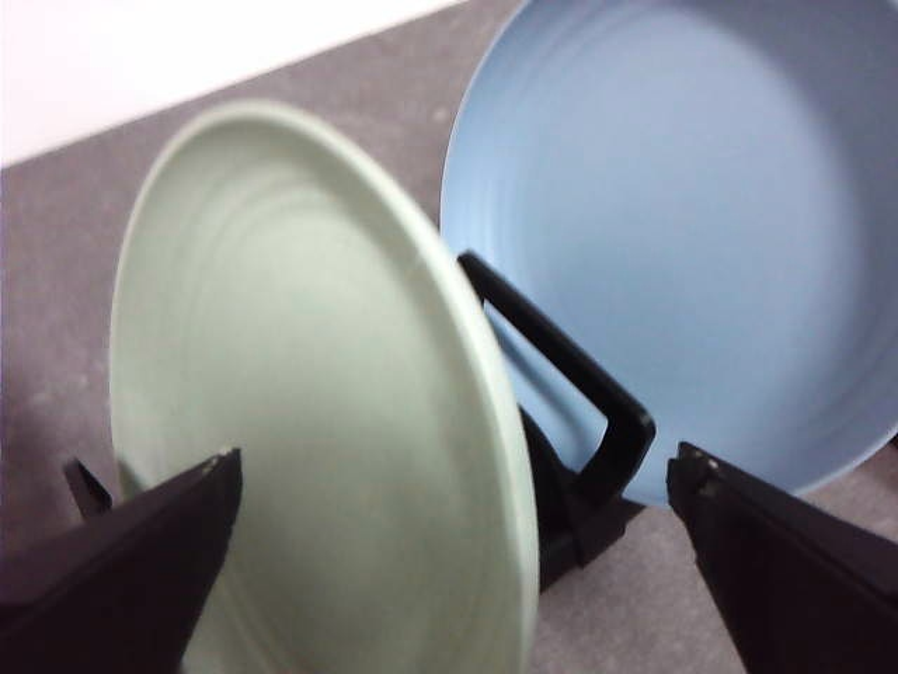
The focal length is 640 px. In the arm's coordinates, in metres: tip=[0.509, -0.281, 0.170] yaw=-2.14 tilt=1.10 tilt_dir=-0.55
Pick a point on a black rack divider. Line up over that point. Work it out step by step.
Black rack divider: pixel (627, 433)
Going straight down, the gripper lands at: (462, 507)
Error right in the picture ≈ 0.056 m
Error up in the picture ≈ 0.055 m
Picture right, in the arm's axes = (cos(yaw), sin(yaw)) = (cos(-2.14), sin(-2.14)) = (-0.539, -0.842)
Picture up, in the arm's axes = (-sin(yaw), cos(yaw)) = (0.842, -0.539)
Move = error right × picture right + error up × picture up = 0.056 × (-0.539, -0.842) + 0.055 × (0.842, -0.539) = (0.016, -0.077) m
Target = tip + move = (0.509, -0.281) + (0.016, -0.077) = (0.525, -0.358) m
Length of the move = √(0.016² + (-0.077)²) = 0.079 m
Already lined up (within 0.02 m)? 0.079 ≥ 0.02, so no
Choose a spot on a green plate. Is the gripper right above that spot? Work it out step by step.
Green plate: pixel (307, 421)
Going straight down, the gripper lands at: (462, 507)
Error right in the picture ≈ -0.048 m
Error up in the picture ≈ 0.043 m
Picture right, in the arm's axes = (cos(yaw), sin(yaw)) = (cos(-2.14), sin(-2.14)) = (-0.539, -0.842)
Picture up, in the arm's axes = (-sin(yaw), cos(yaw)) = (0.842, -0.539)
Move = error right × picture right + error up × picture up = -0.048 × (-0.539, -0.842) + 0.043 × (0.842, -0.539) = (0.062, 0.017) m
Target = tip + move = (0.509, -0.281) + (0.062, 0.017) = (0.571, -0.264) m
Length of the move = √(0.062² + 0.017²) = 0.064 m
Lined up (within 0.02 m)? 0.064 ≥ 0.02, so no
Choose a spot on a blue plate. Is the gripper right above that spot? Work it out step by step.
Blue plate: pixel (688, 238)
Going straight down, the gripper lands at: (462, 507)
Error right in the picture ≈ 0.083 m
Error up in the picture ≈ 0.116 m
Picture right, in the arm's axes = (cos(yaw), sin(yaw)) = (cos(-2.14), sin(-2.14)) = (-0.539, -0.842)
Picture up, in the arm's axes = (-sin(yaw), cos(yaw)) = (0.842, -0.539)
Move = error right × picture right + error up × picture up = 0.083 × (-0.539, -0.842) + 0.116 × (0.842, -0.539) = (0.053, -0.132) m
Target = tip + move = (0.509, -0.281) + (0.053, -0.132) = (0.562, -0.413) m
Length of the move = √(0.053² + (-0.132)²) = 0.142 m
Lined up (within 0.02 m)? 0.142 ≥ 0.02, so no
